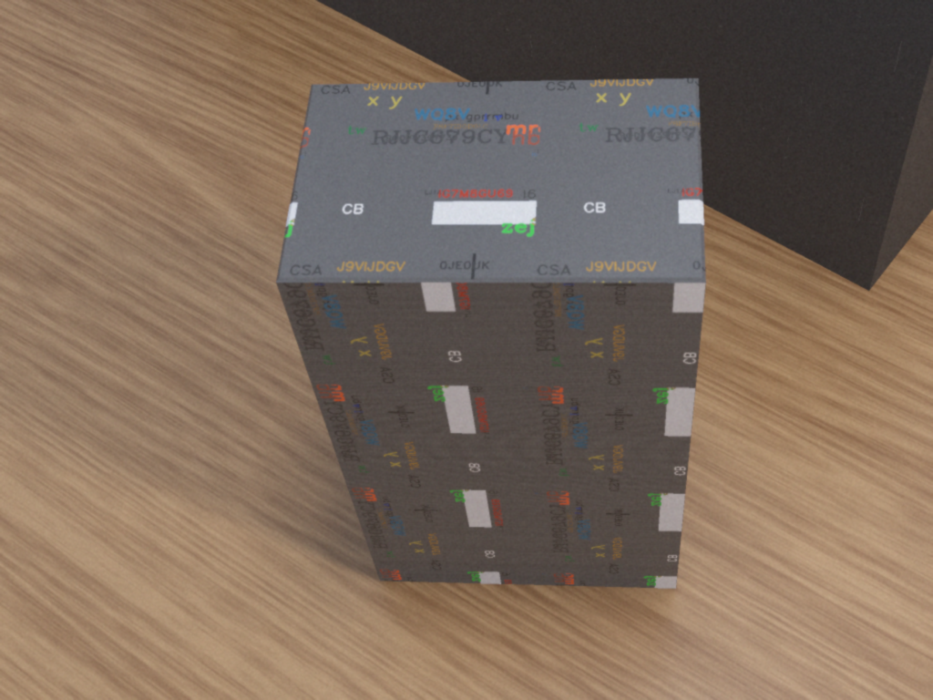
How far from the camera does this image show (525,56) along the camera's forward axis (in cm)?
52.5

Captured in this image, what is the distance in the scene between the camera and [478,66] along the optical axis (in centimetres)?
55.2

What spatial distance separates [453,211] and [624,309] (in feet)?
0.149

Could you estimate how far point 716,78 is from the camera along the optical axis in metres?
0.461

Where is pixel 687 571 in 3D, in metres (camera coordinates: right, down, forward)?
(0.071, 0.071, 0.435)

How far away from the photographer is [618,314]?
0.306m

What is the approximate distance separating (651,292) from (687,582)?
163 millimetres

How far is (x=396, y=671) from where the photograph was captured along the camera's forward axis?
16.73 inches

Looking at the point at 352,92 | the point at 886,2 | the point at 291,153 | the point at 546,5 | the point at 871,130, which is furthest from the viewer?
the point at 291,153

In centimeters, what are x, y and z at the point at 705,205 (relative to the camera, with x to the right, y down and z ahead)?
(9.2, -5.5, 51.7)

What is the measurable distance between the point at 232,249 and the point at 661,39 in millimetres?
183

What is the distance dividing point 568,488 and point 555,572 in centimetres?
5.7

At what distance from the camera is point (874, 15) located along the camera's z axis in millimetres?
395

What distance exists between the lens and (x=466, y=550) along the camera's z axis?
16.44 inches

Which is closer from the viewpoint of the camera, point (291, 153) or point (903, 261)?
point (903, 261)

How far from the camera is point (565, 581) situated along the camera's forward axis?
0.432 metres

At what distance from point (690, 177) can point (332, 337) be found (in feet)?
0.302

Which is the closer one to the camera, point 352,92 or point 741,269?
point 352,92

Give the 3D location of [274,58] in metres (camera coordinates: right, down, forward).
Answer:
(-0.083, -0.126, 0.582)

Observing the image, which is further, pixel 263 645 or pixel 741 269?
pixel 741 269

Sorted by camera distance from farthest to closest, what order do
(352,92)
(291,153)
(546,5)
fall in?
(291,153) → (546,5) → (352,92)

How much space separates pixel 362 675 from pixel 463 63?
260mm

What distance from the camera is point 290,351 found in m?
0.496
